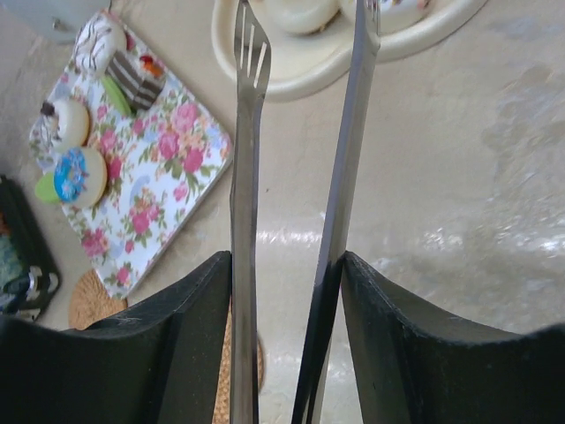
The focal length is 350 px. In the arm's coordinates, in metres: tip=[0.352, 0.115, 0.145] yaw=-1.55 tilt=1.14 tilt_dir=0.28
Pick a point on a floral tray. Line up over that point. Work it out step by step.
Floral tray: pixel (168, 155)
Going straight down, the gripper lands at: (367, 270)
Offset right in the picture ≈ -0.199 m
Offset up in the picture ≈ 0.119 m
Picture right, in the arm's axes = (cos(yaw), sin(yaw)) = (cos(-1.55), sin(-1.55)) = (0.021, -1.000)
Picture up, in the arm's axes = (-sin(yaw), cos(yaw)) = (1.000, 0.021)
Move = offset right * picture right + offset up * picture up = -0.199 * (0.021, -1.000) + 0.119 * (1.000, 0.021) = (0.115, 0.201) m
Goal = tip + move = (0.352, 0.115) + (0.115, 0.201) = (0.467, 0.316) m
Length of the move = sqrt(0.115^2 + 0.201^2) = 0.232 m
Already lined up (within 0.02 m)? 0.232 >= 0.02, so no
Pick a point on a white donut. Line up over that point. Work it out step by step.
White donut: pixel (101, 37)
Going straight down, the gripper lands at: (367, 270)
Offset right in the picture ≈ -0.272 m
Offset up in the picture ≈ 0.257 m
Picture right, in the arm's axes = (cos(yaw), sin(yaw)) = (cos(-1.55), sin(-1.55)) = (0.021, -1.000)
Picture up, in the arm's axes = (-sin(yaw), cos(yaw)) = (1.000, 0.021)
Move = offset right * picture right + offset up * picture up = -0.272 * (0.021, -1.000) + 0.257 * (1.000, 0.021) = (0.251, 0.277) m
Goal = tip + move = (0.352, 0.115) + (0.251, 0.277) = (0.603, 0.392) m
Length of the move = sqrt(0.251^2 + 0.277^2) = 0.374 m
Already lined up (within 0.02 m)? 0.374 >= 0.02, so no
